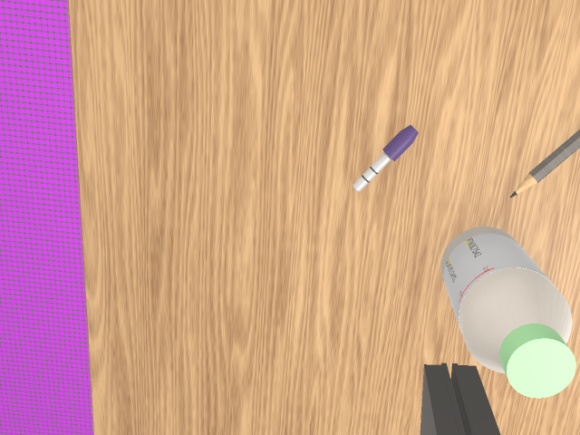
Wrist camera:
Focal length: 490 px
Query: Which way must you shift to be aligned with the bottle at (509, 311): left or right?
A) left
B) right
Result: B)
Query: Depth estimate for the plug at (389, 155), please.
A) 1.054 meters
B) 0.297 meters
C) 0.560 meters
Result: B)
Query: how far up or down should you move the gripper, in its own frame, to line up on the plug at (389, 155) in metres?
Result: 0.007 meters up
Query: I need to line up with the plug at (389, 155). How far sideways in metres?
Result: 0.002 meters left
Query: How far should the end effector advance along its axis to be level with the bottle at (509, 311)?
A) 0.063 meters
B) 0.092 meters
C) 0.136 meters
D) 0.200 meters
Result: C)
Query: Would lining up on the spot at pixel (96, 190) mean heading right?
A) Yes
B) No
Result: B)
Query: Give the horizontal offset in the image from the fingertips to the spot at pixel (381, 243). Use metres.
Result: 0.006 meters left
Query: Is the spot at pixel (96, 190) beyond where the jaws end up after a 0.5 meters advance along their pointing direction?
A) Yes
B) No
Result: B)
